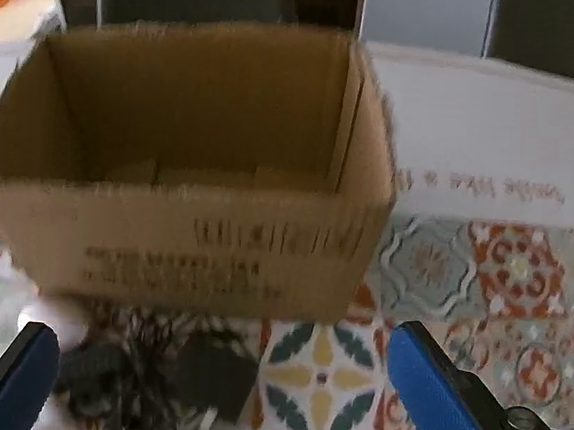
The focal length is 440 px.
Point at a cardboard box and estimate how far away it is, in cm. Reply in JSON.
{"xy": [209, 167], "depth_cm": 39.8}
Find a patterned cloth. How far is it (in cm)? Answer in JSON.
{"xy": [551, 338], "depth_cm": 28.3}
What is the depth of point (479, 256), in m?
0.339
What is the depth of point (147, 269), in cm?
26.2
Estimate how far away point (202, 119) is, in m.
0.350
